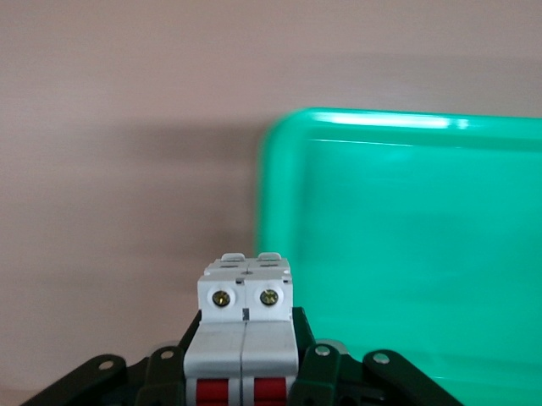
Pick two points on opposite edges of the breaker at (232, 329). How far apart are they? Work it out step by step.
Real size ≈ 3.6 cm
Edges: (197, 329), (293, 329)
Size in pixels = 293 − 197 = 96 px
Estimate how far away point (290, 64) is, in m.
0.255
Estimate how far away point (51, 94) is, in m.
0.275
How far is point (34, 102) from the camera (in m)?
0.278
